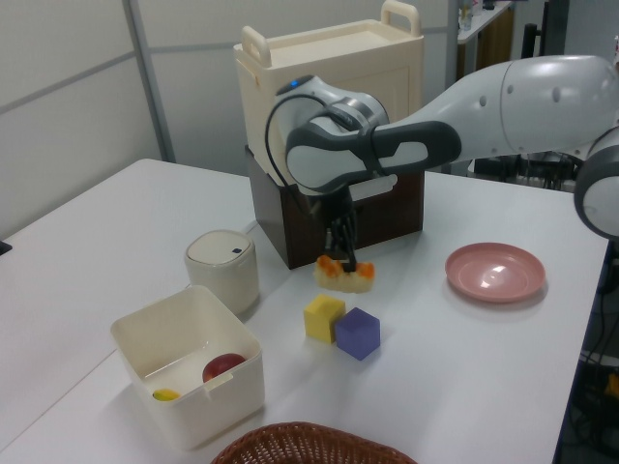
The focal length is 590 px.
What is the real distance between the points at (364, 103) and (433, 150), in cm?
18.3
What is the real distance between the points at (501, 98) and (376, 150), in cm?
16.0
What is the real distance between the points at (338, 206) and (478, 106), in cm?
34.3
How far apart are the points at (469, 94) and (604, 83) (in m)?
0.143
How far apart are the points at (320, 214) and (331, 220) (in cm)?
2.1
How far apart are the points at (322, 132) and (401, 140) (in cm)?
12.1
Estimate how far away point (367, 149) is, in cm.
75.0
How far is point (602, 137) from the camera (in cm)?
64.7
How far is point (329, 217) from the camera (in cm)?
98.3
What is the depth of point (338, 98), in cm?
86.3
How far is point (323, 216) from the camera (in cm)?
98.5
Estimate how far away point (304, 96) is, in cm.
87.7
